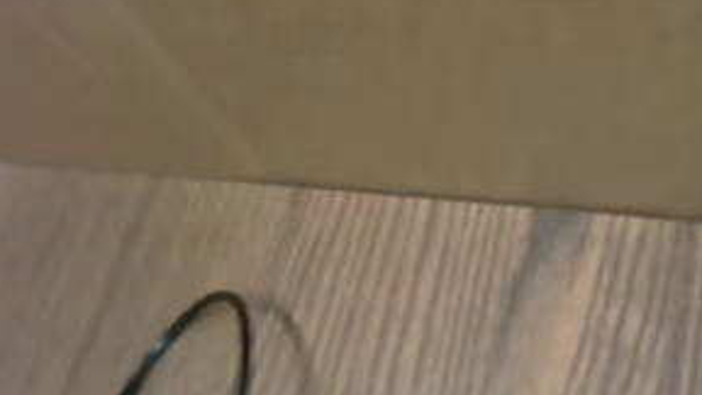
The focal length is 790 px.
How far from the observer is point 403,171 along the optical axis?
0.368 meters

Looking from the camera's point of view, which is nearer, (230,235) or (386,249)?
(386,249)

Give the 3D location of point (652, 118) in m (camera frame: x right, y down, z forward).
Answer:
(0.109, -0.029, 0.276)

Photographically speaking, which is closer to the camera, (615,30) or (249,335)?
(615,30)

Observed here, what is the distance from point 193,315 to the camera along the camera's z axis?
1.303ft

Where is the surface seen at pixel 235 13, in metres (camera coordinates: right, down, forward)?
(-0.040, -0.065, 0.301)

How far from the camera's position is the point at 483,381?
327 mm

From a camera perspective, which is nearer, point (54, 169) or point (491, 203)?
point (491, 203)

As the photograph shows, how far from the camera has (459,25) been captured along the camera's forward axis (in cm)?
26.7

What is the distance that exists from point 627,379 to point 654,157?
90 mm

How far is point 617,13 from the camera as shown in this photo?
0.238 m

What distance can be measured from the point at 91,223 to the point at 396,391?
0.204 metres

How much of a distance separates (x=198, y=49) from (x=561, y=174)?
0.154 metres

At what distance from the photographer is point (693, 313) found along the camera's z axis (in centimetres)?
30.7

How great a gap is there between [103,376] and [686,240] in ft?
0.918

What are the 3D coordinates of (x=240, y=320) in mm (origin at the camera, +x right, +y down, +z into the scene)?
(-51, 59, 386)

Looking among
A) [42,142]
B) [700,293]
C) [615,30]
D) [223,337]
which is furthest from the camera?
[42,142]

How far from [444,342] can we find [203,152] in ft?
0.510

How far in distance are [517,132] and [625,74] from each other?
5.8 centimetres

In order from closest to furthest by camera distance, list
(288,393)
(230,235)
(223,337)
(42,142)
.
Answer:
(288,393) → (223,337) → (230,235) → (42,142)

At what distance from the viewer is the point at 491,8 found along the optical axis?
0.255 metres

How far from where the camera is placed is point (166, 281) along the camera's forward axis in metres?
0.414

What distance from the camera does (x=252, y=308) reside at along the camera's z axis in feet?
1.272
